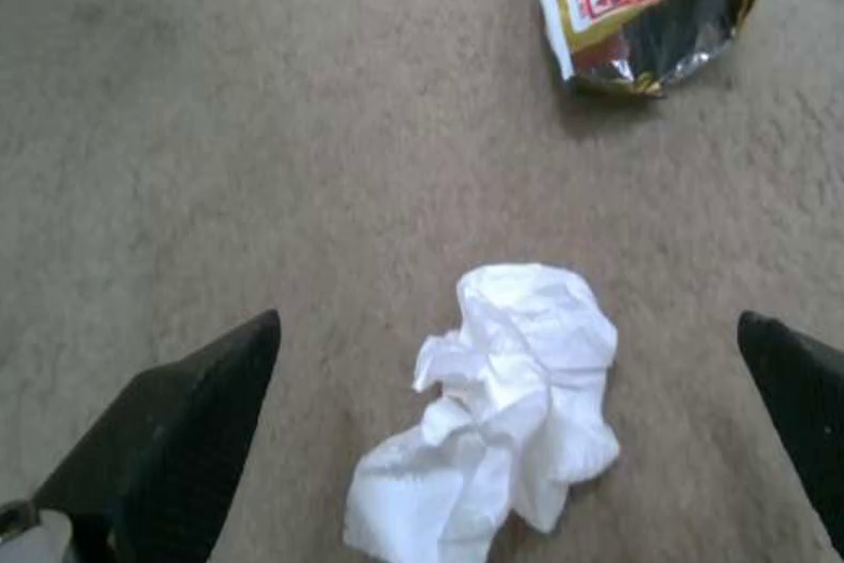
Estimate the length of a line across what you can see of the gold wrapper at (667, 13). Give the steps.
True size ≈ 7.4 cm
Edges: (543, 13), (747, 13)
Apparent size = 747 - 543 = 204 px
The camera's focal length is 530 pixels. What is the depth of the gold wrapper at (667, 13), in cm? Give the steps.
Depth = focal length * true size / apparent size = 530 * 7.4 / 204 = 19.2 cm
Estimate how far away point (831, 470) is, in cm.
9.3
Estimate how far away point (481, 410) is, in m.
0.138
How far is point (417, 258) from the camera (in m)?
0.171
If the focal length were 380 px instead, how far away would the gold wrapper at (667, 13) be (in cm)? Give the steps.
Depth = focal length * true size / apparent size = 380 * 7.4 / 204 = 13.8 cm
